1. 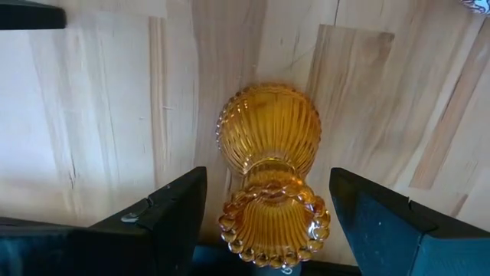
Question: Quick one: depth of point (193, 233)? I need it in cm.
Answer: 8.8 cm

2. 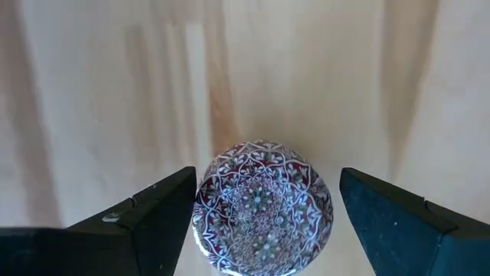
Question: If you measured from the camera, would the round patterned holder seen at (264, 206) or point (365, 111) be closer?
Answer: the round patterned holder seen at (264, 206)

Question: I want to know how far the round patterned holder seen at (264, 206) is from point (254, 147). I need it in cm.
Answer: 2.5 cm

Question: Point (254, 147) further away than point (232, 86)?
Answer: no

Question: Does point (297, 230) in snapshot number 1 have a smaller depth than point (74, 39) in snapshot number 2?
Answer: yes

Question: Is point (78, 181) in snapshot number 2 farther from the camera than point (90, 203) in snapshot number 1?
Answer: no

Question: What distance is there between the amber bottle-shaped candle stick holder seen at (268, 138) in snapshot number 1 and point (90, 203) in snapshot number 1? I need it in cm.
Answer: 16.8 cm

